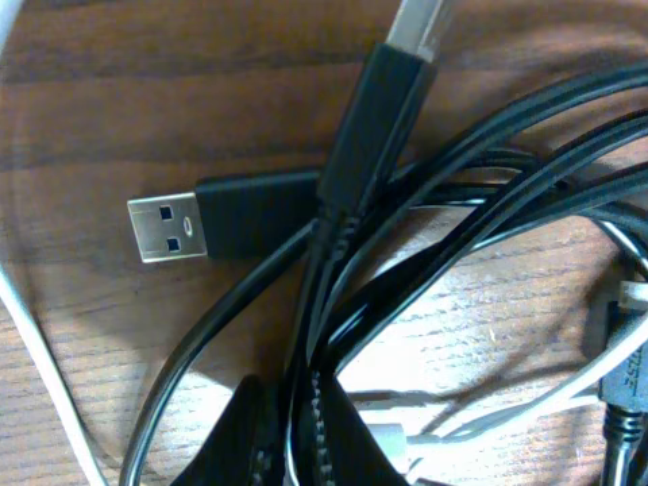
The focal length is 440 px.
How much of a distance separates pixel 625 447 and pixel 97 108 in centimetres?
13.5

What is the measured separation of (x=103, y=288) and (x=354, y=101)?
6.0 cm

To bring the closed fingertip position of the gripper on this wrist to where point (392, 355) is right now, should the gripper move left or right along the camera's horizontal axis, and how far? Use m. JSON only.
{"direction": "right", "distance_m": 0.023}

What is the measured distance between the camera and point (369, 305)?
0.085 metres

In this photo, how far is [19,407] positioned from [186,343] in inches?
1.73

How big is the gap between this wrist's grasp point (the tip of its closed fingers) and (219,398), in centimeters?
1.6

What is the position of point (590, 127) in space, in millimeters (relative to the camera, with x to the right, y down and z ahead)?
(48, -21, 82)

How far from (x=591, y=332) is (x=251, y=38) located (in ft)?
0.307

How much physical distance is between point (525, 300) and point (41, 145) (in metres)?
0.099

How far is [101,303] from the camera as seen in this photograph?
8.5 centimetres

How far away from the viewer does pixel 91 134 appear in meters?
0.073

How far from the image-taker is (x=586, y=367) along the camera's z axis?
0.096 meters

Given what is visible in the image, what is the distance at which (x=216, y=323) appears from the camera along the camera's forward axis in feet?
0.279

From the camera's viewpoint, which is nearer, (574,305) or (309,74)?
(309,74)

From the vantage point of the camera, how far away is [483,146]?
0.254 ft

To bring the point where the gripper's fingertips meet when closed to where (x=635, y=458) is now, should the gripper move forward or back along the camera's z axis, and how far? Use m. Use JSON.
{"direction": "forward", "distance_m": 0.018}

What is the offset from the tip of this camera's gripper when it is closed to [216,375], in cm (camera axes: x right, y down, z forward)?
(-1.6, -0.4, 0.0)

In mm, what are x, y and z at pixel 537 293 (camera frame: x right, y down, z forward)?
(45, 11, 95)

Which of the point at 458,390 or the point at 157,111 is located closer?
the point at 157,111

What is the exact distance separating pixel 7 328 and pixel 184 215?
0.149ft

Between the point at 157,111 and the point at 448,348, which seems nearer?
the point at 157,111

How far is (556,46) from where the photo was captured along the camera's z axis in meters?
0.077

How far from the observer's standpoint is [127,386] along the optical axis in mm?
94

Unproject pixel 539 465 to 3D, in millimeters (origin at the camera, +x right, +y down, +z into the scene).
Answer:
(56, 58, 117)

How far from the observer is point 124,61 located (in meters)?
0.069
